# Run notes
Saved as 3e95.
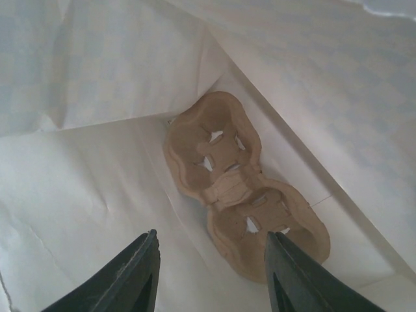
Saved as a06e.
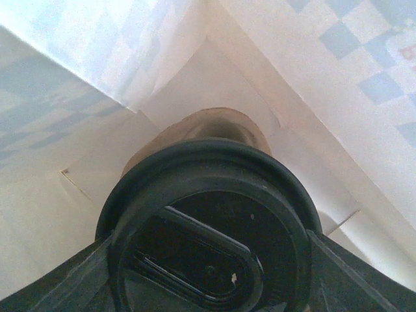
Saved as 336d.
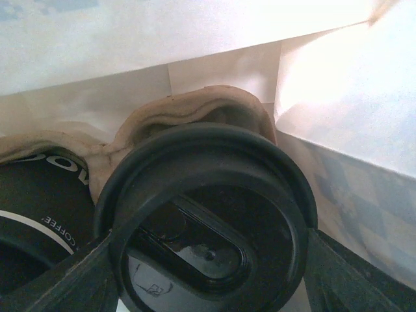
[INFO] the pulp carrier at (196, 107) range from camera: 138 mm
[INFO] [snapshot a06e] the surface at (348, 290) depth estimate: 69 mm
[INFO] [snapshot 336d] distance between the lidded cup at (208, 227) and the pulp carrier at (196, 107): 70 mm
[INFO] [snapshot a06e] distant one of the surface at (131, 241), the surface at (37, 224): The surface at (37, 224)
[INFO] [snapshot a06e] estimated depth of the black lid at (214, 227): 88 mm
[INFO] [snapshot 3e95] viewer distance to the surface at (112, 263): 70 mm
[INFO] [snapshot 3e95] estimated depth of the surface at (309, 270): 65 mm
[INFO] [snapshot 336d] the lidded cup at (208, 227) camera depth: 91 mm
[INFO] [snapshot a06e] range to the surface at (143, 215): 83 mm
